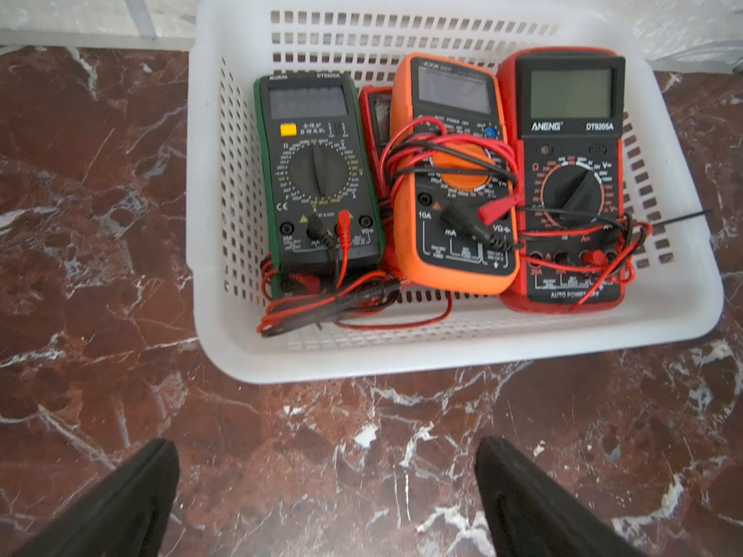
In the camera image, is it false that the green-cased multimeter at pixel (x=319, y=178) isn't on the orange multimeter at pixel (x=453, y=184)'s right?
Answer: No
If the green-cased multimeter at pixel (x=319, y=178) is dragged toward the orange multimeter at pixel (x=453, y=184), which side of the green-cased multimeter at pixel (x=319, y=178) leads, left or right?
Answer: Right
